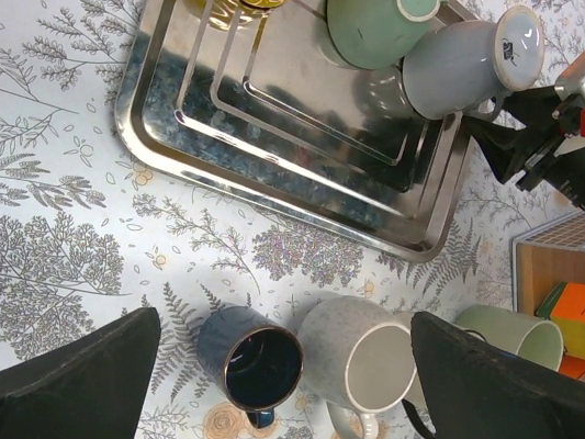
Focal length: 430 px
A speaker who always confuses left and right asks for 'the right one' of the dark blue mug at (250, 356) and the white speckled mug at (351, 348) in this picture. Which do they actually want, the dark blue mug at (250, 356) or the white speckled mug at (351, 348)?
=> the dark blue mug
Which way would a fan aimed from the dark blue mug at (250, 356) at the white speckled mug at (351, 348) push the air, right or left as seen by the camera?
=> right
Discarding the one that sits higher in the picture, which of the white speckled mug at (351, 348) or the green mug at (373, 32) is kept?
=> the white speckled mug
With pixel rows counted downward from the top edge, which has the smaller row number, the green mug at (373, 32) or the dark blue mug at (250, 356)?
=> the green mug
